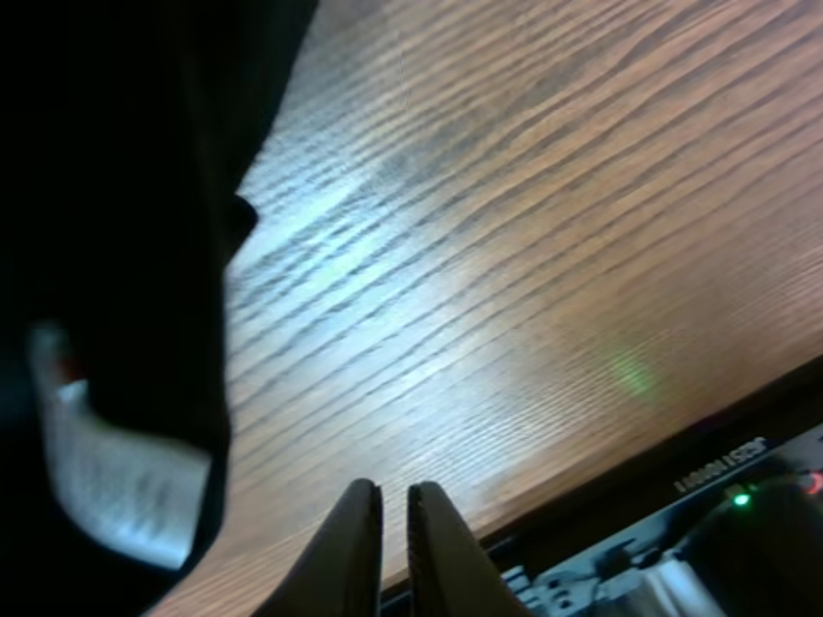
what move, relative to the hand itself, reaches the black fabric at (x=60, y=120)
2.5 inches left, 2.4 inches up and 1.4 inches forward
